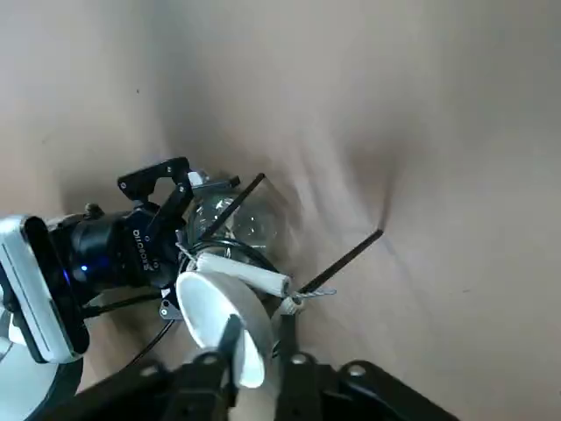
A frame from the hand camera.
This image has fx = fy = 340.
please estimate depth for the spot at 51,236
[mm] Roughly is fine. 261 mm
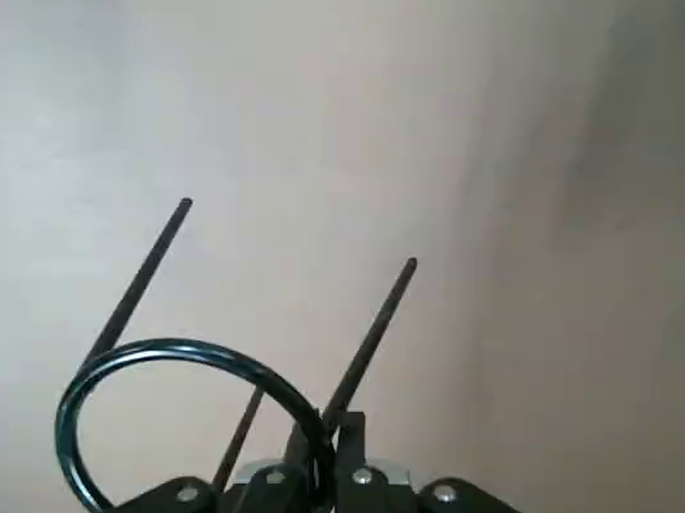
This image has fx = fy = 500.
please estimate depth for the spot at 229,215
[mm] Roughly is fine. 343 mm
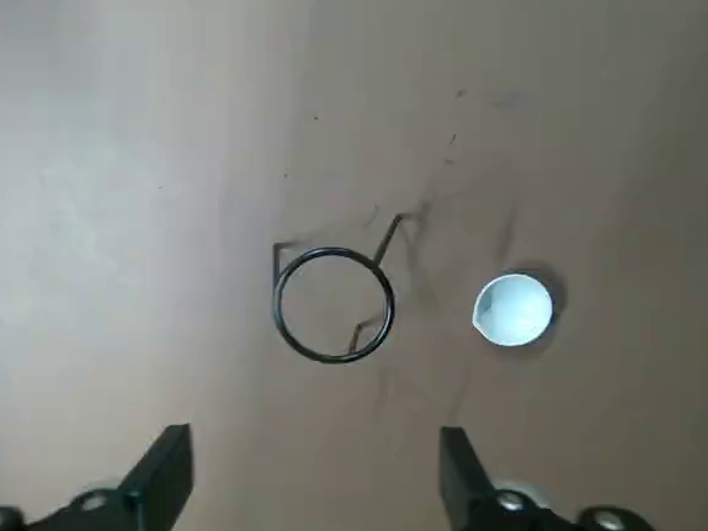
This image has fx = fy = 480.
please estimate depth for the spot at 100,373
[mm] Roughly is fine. 477 mm
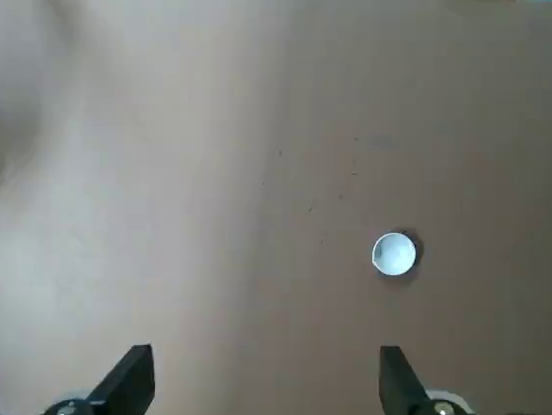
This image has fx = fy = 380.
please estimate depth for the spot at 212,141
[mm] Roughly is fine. 617 mm
